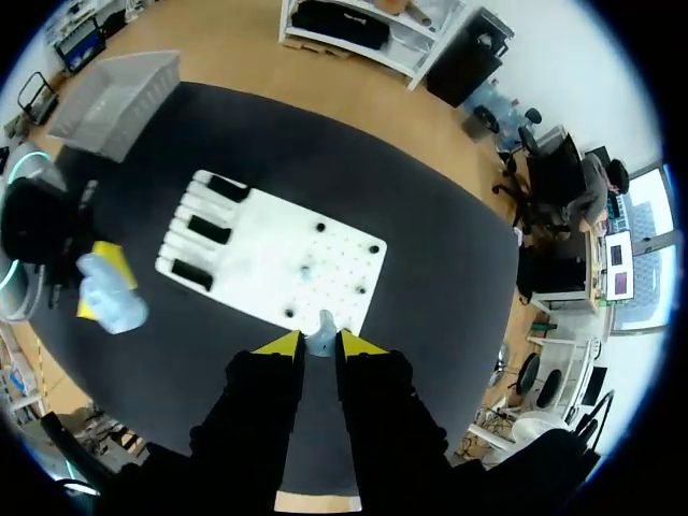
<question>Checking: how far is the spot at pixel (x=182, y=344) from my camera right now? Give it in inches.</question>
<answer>9.8 inches</answer>
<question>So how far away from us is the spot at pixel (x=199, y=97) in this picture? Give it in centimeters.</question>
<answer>29.7 centimeters</answer>
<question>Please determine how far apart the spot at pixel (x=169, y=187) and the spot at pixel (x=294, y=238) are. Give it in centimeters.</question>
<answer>21.0 centimeters</answer>
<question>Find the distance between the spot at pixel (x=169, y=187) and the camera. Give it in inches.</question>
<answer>10.7 inches</answer>
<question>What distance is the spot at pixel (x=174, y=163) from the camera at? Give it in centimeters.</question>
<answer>27.6 centimeters</answer>
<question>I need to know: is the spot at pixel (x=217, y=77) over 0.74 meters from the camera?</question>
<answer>Yes</answer>
